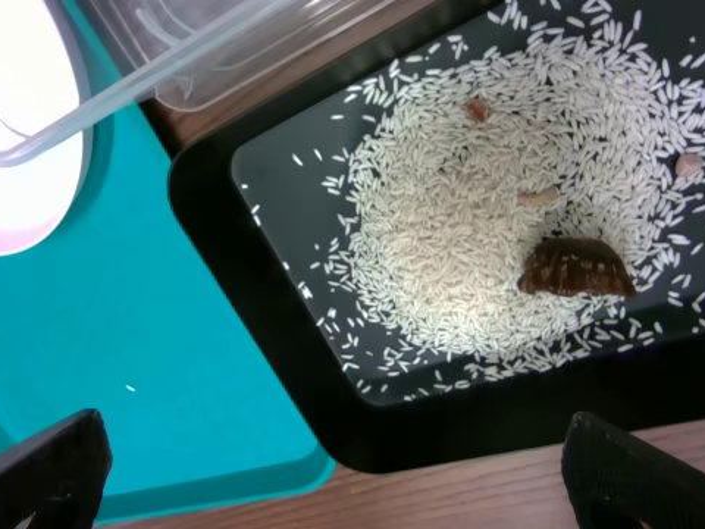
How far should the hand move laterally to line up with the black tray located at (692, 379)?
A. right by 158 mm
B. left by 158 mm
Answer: A.
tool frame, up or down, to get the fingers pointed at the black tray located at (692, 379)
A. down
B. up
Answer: A.
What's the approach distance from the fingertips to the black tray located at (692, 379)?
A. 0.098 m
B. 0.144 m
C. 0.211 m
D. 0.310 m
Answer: A.
